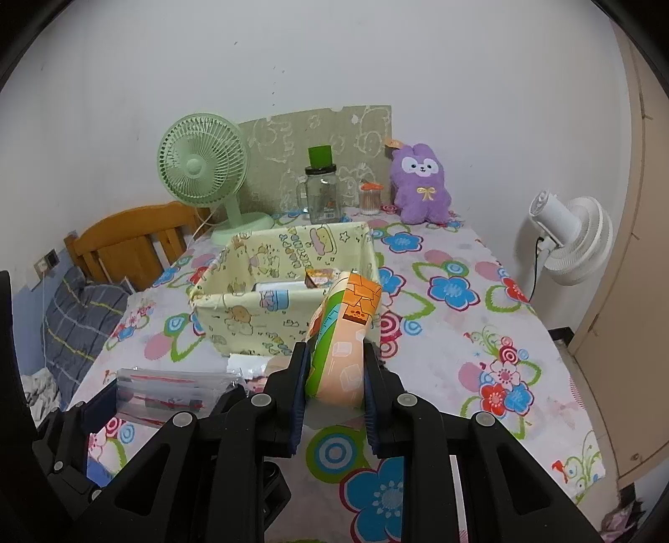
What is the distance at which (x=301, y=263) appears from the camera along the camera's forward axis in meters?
0.37

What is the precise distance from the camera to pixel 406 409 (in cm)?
7.1

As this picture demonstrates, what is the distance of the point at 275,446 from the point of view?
0.07 meters

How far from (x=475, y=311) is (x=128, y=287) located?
1158mm

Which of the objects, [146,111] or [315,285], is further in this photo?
[146,111]

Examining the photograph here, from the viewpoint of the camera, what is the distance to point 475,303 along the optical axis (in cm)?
32.6

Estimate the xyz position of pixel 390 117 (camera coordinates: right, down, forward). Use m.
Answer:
(0.149, -0.433, 0.546)

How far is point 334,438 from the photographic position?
0.675 ft

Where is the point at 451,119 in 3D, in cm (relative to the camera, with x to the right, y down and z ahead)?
(31.6, -44.3, 52.7)

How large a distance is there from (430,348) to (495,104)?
699 millimetres

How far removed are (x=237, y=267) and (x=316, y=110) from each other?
1.575 ft

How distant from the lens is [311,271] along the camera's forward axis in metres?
0.35

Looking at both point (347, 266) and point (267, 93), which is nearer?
point (347, 266)

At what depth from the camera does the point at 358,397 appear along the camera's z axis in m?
0.09

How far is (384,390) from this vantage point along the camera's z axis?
8.3cm

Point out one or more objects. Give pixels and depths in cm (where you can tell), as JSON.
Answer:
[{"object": "white fan", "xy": [573, 238]}, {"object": "white packet", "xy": [247, 364], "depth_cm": 25.9}, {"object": "soft orange-and-green printed pack", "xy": [347, 318], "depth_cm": 11.2}]

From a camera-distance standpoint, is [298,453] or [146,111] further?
[146,111]

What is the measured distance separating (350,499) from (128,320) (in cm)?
47.2
